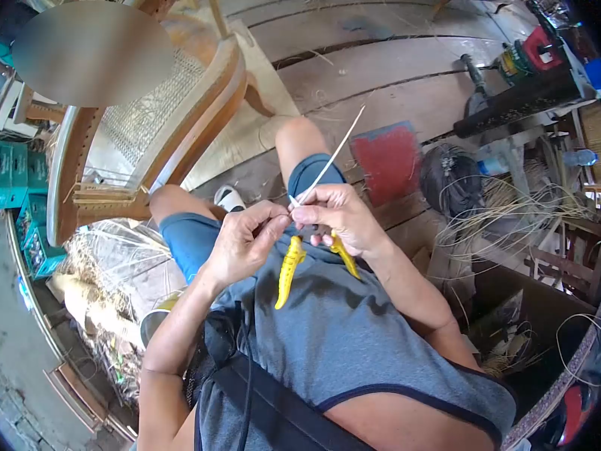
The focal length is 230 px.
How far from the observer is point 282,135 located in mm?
445

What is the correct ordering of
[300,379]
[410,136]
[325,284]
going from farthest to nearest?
[410,136]
[325,284]
[300,379]

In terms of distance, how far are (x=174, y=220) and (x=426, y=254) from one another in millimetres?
911

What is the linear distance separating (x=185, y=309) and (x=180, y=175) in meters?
0.38

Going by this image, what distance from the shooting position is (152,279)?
2.988ft

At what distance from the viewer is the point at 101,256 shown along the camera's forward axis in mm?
887

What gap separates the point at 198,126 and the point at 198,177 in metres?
0.47

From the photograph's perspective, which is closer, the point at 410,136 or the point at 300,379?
the point at 300,379

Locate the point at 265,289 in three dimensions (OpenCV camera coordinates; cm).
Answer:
(-5.4, 10.2, 35.3)

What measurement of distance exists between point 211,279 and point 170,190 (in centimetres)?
30.2

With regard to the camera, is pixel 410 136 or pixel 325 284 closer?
pixel 325 284

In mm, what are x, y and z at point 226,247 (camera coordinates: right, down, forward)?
(-86, 25, 259)

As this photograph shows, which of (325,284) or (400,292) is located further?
(325,284)

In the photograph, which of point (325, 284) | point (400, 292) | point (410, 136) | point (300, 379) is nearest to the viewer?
point (300, 379)

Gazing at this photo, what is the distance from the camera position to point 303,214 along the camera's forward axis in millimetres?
288

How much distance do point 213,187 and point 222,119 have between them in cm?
43.4

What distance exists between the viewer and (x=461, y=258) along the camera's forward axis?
84.5 centimetres

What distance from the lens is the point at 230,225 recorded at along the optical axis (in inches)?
10.19

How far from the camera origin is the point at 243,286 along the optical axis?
1.397ft

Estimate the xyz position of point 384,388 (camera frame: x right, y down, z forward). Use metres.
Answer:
(0.080, 0.151, 0.165)

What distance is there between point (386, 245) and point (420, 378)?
17.0 centimetres

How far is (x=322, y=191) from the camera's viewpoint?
0.967ft

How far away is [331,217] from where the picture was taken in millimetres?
279
